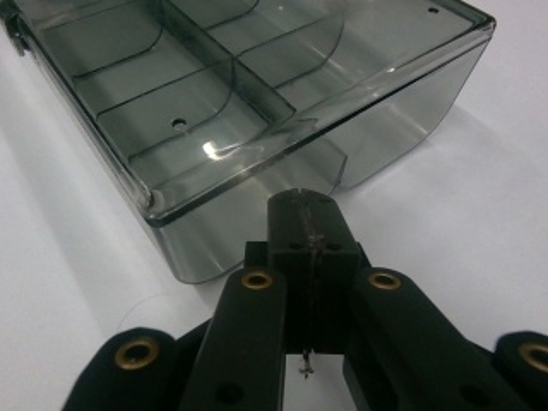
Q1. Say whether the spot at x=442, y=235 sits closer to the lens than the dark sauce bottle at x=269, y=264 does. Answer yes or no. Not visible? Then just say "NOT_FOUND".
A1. NOT_FOUND

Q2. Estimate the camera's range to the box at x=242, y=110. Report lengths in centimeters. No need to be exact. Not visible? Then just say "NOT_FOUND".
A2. Around 16 centimetres.

